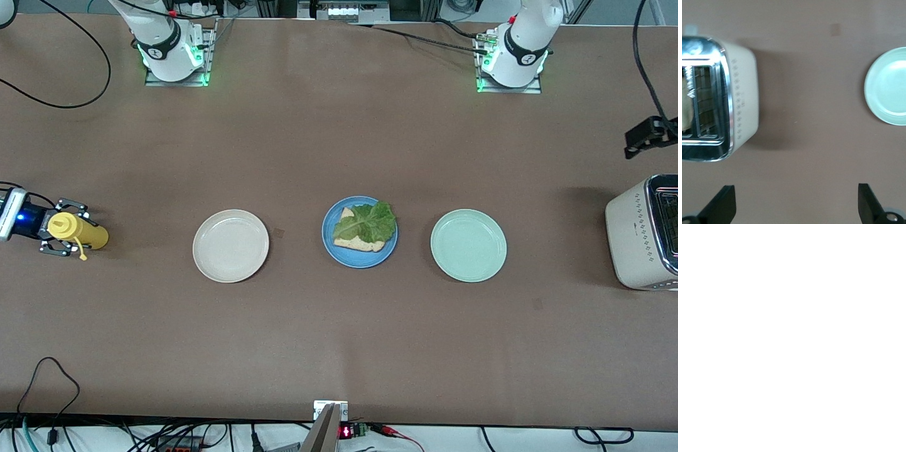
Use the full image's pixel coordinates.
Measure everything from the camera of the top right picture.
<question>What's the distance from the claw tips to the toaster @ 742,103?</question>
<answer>0.324 m.</answer>
